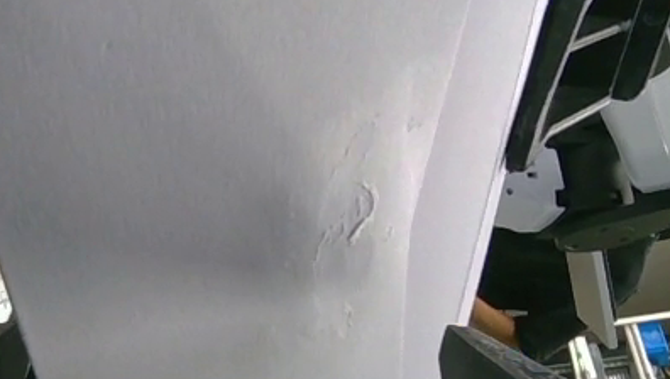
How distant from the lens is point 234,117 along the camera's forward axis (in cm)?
10.4

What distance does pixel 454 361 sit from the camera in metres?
0.14

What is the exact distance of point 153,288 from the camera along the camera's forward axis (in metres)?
0.11

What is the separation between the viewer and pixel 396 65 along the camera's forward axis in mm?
118
